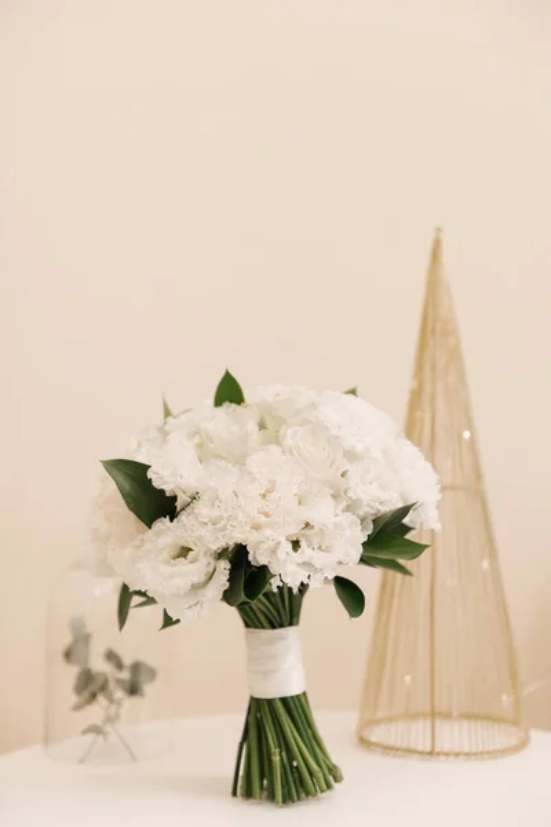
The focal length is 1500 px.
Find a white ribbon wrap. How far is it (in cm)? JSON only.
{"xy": [274, 662], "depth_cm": 104.3}
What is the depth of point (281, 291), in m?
1.46
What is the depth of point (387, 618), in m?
1.22
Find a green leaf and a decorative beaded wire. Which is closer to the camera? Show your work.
Green leaf: at (139, 491), depth ≈ 99.2 cm
Decorative beaded wire: at (449, 582), depth ≈ 121.9 cm
Compare the depths: 99.2 < 121.9
Closer to the camera: green leaf
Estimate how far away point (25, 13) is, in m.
1.41
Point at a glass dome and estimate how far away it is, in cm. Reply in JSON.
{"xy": [101, 676], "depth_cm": 122.9}
